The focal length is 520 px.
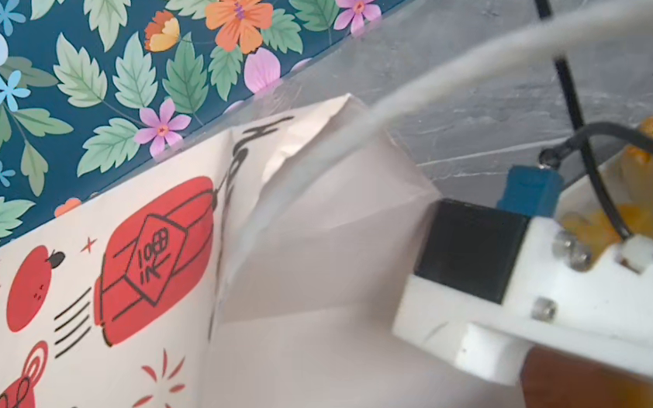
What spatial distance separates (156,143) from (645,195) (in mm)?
409

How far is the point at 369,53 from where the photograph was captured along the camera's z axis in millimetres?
531

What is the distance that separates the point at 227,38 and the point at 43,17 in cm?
17.9

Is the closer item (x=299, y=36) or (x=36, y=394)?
(x=36, y=394)

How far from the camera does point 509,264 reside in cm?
15.6

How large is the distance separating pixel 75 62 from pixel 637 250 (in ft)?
1.49

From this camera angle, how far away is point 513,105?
43.8 centimetres

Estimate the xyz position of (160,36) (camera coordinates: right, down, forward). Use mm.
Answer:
(-164, -154, 484)

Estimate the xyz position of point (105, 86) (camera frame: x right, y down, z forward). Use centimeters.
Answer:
(-21.8, -10.9, 47.8)

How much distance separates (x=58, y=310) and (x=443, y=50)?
419mm

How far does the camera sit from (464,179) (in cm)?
40.0

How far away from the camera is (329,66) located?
1.749ft

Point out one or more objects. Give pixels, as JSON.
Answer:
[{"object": "white cord handle", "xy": [492, 53]}]

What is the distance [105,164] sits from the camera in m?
0.52

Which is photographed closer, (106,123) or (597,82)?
(597,82)

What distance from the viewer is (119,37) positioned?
1.522ft

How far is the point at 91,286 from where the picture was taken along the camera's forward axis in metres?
0.17

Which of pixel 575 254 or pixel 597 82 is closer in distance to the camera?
pixel 575 254
